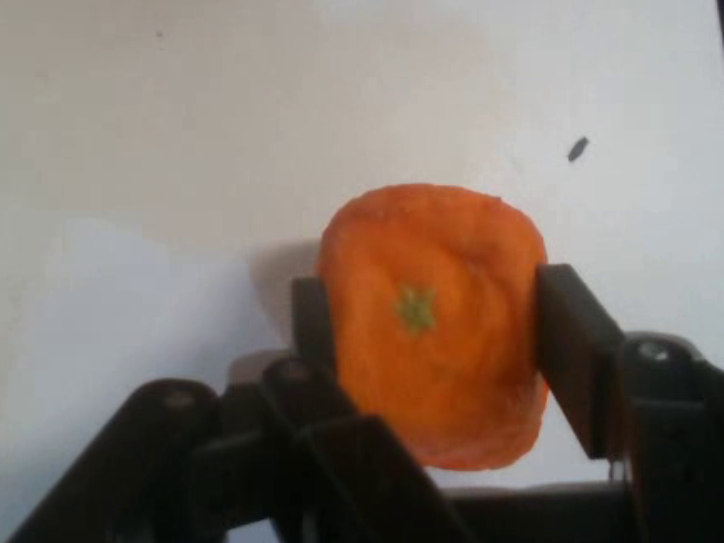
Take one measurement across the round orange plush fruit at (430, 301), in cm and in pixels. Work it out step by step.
Real span ≈ 5.3 cm
Edges: (429, 184), (433, 466)
Apparent span = √((433 - 429)² + (466 - 184)²) = 282 px
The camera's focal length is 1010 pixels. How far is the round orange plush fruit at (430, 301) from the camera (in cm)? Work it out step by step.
Distance from the camera = focal length × real span / apparent span = 1010 × 5.3 / 282 = 19.0 cm
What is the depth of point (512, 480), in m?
0.261
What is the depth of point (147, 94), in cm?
27.1
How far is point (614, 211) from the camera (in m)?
0.276
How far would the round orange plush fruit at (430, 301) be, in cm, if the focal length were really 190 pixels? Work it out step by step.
Distance from the camera = focal length × real span / apparent span = 190 × 5.3 / 282 = 3.6 cm
